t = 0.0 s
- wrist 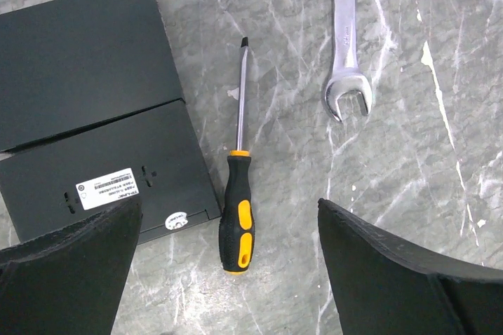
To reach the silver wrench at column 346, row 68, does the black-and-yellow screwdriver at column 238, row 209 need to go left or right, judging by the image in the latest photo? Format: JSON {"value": "right"}
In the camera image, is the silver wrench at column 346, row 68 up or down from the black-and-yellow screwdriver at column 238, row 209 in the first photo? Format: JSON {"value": "up"}
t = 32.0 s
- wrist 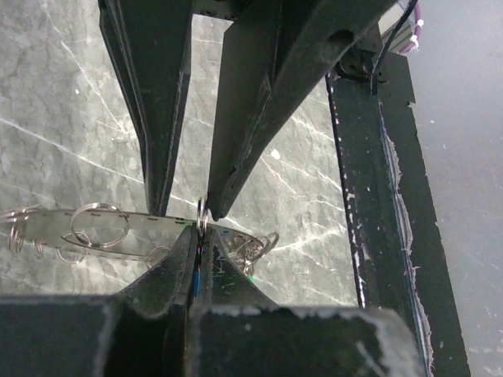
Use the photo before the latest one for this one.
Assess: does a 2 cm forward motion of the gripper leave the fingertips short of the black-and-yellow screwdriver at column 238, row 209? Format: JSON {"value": true}
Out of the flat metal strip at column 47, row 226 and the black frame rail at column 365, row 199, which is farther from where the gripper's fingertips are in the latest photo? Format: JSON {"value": "black frame rail"}
